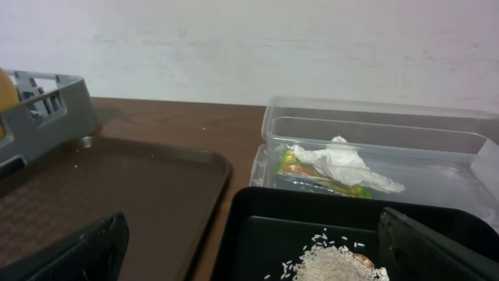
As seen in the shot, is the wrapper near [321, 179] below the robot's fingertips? No.
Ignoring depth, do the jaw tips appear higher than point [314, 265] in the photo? Yes.
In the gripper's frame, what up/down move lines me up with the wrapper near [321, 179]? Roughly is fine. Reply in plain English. It's 12 centimetres down.
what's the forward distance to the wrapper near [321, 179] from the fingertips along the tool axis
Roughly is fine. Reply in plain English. Approximately 21 centimetres.
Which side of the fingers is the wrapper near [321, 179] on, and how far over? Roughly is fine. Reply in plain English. 10 centimetres right.
